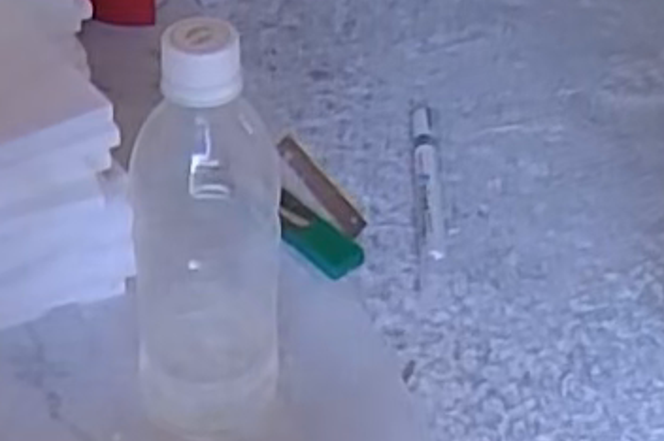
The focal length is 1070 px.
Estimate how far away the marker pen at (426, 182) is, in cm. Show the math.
Opposite edges: (423, 104), (432, 260)
Actual size across the view ≈ 9.9 cm
Size in the image = √((432 - 423)² + (260 - 104)²) = 156 px
Depth = focal length × actual size / size in the image = 1070 × 9.9 / 156 = 67.9 cm
